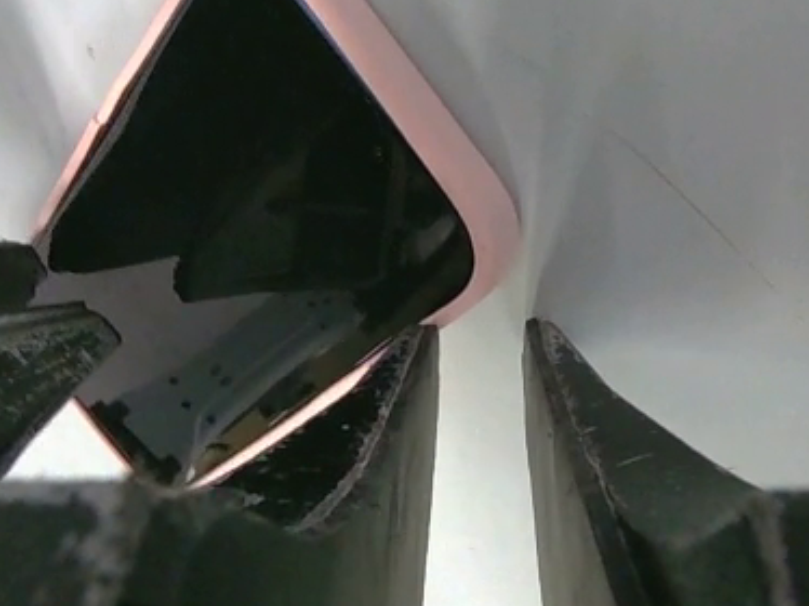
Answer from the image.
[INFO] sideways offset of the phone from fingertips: 3.8 centimetres to the left
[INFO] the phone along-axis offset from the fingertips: 2.4 centimetres
